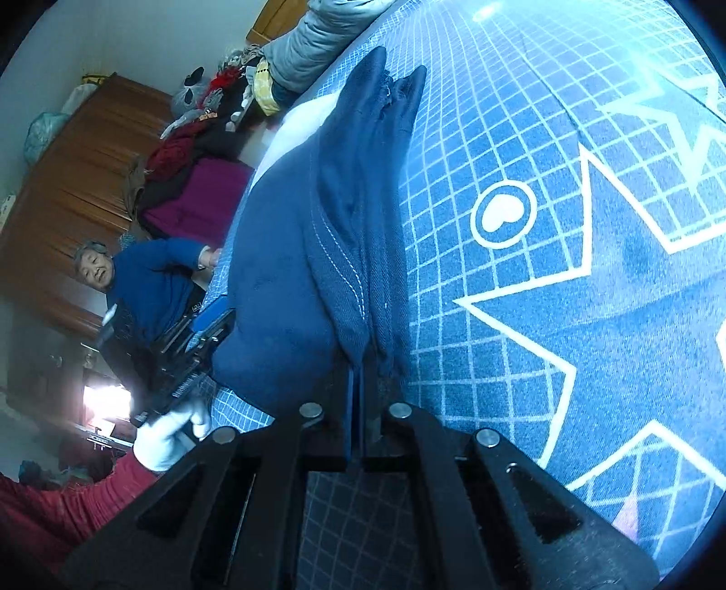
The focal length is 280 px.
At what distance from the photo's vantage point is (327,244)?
141 mm

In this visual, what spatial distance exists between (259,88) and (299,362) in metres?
1.397

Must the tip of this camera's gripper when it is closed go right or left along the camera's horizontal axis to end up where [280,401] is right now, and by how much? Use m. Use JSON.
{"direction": "left", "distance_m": 0.044}

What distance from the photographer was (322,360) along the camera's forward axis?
129mm

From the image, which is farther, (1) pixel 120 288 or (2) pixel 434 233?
(1) pixel 120 288

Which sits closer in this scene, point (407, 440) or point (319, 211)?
point (407, 440)

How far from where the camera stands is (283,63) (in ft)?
2.766

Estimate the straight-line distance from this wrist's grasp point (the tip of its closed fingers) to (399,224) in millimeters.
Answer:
81

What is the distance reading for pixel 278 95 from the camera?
1.005 m

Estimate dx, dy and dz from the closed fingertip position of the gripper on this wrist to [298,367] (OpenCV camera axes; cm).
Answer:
(-3.2, 0.2, 0.6)

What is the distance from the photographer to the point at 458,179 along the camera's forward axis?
0.134 m

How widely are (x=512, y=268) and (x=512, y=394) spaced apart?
48 mm

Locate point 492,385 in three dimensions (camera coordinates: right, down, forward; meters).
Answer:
(0.048, 0.034, 0.088)

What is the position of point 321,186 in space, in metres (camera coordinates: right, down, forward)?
(-0.023, -0.061, 0.155)

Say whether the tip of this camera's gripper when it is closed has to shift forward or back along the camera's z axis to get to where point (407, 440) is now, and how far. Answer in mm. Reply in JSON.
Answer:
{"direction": "back", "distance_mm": 56}

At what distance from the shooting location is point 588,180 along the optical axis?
0.252 ft

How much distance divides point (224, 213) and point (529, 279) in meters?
1.281

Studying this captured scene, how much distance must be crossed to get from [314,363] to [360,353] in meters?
0.030

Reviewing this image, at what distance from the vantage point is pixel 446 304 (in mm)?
117

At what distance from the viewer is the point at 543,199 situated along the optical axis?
93 mm

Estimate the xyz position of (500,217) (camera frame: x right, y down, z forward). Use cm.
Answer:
(6.1, -3.2, 10.8)

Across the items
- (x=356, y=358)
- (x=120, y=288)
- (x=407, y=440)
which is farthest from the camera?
(x=120, y=288)

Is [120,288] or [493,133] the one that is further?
[120,288]

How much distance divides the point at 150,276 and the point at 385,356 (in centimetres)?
115.4

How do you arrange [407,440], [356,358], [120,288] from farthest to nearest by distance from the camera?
[120,288] > [356,358] > [407,440]

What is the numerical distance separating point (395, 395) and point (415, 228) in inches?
3.60

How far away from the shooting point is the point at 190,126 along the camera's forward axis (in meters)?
1.073
